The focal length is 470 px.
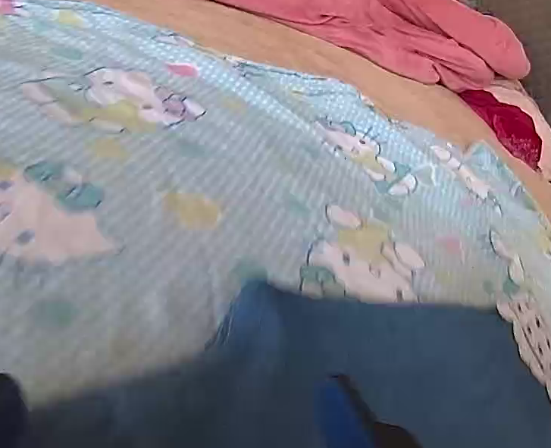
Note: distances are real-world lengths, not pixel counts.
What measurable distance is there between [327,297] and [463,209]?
272 mm

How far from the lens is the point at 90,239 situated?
0.669 ft

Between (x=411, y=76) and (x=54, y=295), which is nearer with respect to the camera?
(x=54, y=295)

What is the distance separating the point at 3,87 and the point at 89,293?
6.54 inches

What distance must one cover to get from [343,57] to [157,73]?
19.76 inches

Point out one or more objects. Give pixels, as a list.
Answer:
- blue denim pants (358, 379)

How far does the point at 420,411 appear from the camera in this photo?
0.218 meters

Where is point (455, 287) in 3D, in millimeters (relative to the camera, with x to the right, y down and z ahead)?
(145, 47, 352)

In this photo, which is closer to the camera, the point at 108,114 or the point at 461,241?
the point at 108,114

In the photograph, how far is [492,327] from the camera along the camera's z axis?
1.003 feet

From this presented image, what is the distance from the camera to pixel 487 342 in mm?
291

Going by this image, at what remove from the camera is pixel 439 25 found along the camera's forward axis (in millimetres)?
1078

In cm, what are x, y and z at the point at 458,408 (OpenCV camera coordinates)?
(10.8, 9.8, 23.4)

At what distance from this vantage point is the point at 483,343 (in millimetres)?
289

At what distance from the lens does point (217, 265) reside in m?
0.236

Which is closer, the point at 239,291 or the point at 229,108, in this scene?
the point at 239,291

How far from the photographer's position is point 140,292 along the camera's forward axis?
0.650ft

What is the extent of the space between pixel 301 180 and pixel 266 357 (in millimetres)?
173
